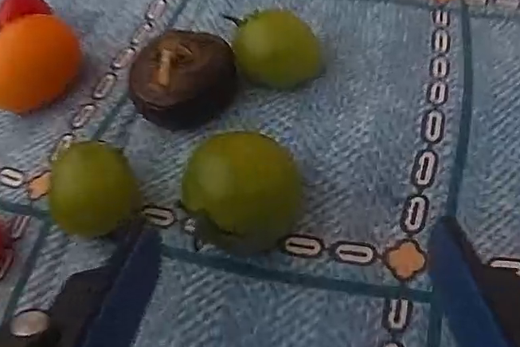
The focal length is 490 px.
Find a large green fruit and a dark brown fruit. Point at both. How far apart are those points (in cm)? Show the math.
Large green fruit: pixel (240, 184), depth ≈ 12.6 cm
Dark brown fruit: pixel (182, 80), depth ≈ 16.0 cm
Gap across the image ≈ 3.7 cm
Depth gap = 16.0 - 12.6 = 3.4 cm
Total distance = √(gap across the image² + depth gap²) = √(3.7² + 3.4²) = 5.0 cm
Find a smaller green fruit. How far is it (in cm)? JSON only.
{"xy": [94, 195], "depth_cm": 13.2}
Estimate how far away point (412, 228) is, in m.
0.142
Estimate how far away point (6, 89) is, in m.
0.164
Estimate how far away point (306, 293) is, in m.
0.132
